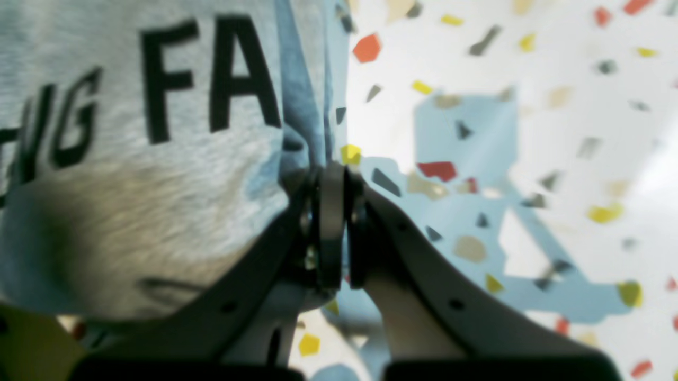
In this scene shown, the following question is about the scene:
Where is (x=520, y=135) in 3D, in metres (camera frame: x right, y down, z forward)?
(0.083, -0.025, 0.133)

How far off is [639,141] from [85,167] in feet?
0.822

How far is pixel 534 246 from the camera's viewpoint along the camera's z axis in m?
0.131

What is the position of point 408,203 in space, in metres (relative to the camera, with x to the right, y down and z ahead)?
(0.033, 0.006, 0.141)

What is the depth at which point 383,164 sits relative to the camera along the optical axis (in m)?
0.142

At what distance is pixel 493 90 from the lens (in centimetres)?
13.6

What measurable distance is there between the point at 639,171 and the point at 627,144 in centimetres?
1.2

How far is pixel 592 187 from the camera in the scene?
12.5 cm

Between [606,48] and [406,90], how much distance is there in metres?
0.087

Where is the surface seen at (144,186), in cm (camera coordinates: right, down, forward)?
(-9.3, -0.2, 13.8)

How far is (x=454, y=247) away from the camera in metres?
0.138

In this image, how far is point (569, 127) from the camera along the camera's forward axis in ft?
0.419

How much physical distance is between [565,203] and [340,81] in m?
0.118

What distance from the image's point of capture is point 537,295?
13.0 centimetres

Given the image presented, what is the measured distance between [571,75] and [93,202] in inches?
9.03

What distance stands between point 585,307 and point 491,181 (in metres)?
0.067

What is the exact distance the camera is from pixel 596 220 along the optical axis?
0.125 m

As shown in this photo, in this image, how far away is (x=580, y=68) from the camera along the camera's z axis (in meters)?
0.128
